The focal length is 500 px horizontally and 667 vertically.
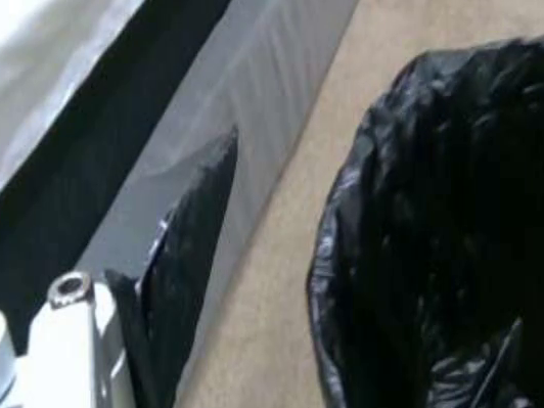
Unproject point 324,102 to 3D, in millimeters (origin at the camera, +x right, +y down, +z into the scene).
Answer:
(80, -115, 747)

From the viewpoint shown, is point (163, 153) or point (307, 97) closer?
point (163, 153)

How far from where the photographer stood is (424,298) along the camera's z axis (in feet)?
1.25

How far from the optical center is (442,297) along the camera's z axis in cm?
39.4

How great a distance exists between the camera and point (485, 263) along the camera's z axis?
0.38 meters

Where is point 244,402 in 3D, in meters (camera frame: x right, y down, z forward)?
(-0.027, 0.158, 0.550)

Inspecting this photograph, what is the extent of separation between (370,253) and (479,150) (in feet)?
0.33

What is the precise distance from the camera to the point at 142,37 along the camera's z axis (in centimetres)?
46.4

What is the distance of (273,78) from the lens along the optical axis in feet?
2.05

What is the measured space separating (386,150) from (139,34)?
10.42 inches

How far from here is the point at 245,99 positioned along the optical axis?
0.57 m

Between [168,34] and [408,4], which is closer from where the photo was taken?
[168,34]

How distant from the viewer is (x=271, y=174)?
664 millimetres

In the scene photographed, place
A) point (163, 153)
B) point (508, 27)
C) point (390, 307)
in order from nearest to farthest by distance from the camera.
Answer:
point (390, 307) < point (163, 153) < point (508, 27)

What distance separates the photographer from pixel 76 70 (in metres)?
0.38

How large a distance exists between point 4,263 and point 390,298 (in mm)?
266

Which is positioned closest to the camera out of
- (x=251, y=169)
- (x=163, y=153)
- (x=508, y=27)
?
(x=163, y=153)

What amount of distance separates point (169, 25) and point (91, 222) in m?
0.16

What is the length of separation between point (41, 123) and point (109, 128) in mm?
81

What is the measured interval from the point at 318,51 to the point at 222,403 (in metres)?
0.39

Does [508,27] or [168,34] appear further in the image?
[508,27]

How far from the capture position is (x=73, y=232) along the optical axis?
42.5 cm

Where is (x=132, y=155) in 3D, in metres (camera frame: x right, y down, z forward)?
(-0.124, -0.033, 0.472)
